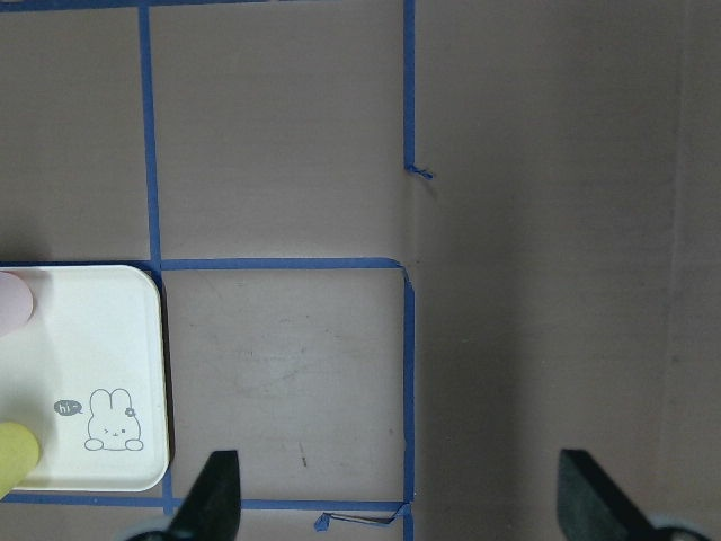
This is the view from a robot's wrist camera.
[request] Determine the distance from the surface at [53, 83] to the surface at [136, 58]. Answer in a sentence.
[reply] The 3D distance between the surface at [53, 83] and the surface at [136, 58] comes to 8.4 cm.
[request] Looking at this photo, what's the depth of the surface at [136, 58]? Answer in a sentence.
[reply] The surface at [136, 58] sits 47.7 cm from the camera.
[request] How far is it from the surface at [184, 395] over to the surface at [126, 244]? Answer in a sentence.
[reply] From the surface at [184, 395] to the surface at [126, 244] it is 15.5 cm.
